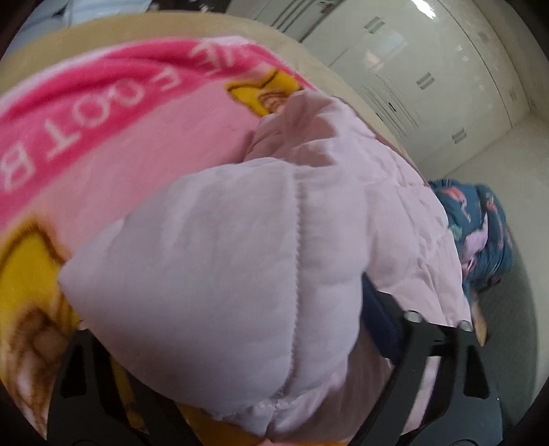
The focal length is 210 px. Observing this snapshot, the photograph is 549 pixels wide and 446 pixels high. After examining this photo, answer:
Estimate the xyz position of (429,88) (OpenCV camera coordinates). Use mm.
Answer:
(1679, -1404, 1483)

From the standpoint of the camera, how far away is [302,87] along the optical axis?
316 mm

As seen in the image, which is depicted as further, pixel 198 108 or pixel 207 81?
pixel 207 81

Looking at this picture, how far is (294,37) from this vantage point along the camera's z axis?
188.3 centimetres

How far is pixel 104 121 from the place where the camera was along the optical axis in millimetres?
113

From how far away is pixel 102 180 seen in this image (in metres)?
0.103

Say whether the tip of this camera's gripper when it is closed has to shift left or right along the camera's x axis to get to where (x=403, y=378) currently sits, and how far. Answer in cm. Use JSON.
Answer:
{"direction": "right", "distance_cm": 4.0}

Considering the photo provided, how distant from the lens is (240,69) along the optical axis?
9.40 inches

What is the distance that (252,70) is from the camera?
25.0 cm

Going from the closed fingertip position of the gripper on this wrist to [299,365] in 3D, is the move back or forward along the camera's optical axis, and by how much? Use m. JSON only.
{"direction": "back", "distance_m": 0.076}

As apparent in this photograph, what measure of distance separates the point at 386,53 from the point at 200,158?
2.404 meters

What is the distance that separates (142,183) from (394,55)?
97.55 inches

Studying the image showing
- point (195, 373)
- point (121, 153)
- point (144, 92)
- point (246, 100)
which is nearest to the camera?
point (195, 373)

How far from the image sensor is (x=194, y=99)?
0.184 m

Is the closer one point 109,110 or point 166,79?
point 109,110

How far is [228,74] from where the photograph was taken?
23.2 cm

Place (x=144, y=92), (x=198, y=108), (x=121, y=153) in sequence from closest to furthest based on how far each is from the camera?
(x=121, y=153) < (x=144, y=92) < (x=198, y=108)

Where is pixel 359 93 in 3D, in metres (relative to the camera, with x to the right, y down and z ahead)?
(0.923, -1.364, 1.877)

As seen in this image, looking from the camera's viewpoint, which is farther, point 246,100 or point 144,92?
point 246,100

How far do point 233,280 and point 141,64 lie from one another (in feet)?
0.772

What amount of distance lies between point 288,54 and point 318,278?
81.0 cm

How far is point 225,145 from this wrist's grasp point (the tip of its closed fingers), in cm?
12.4

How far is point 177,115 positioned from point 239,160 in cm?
7.5

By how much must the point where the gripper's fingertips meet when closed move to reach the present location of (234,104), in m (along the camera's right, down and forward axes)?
(-0.046, -0.169, 0.090)

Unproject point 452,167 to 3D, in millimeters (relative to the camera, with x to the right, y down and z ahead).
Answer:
(2301, -662, 1953)

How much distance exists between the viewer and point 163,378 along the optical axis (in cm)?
4.4
